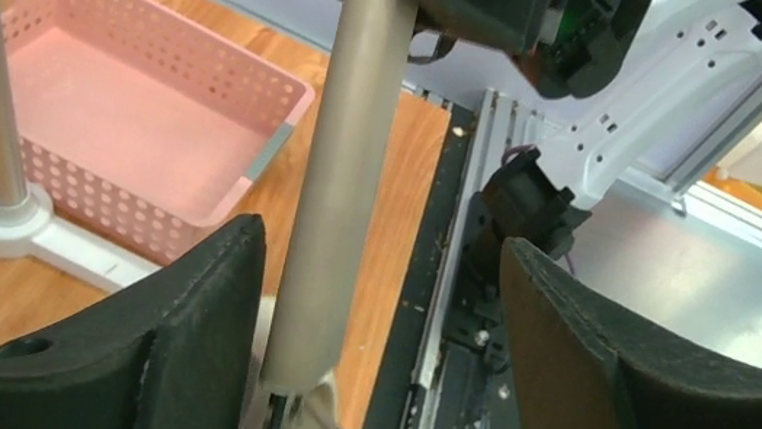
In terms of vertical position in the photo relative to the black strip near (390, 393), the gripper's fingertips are further up.
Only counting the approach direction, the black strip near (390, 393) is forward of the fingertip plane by 10.9 cm.
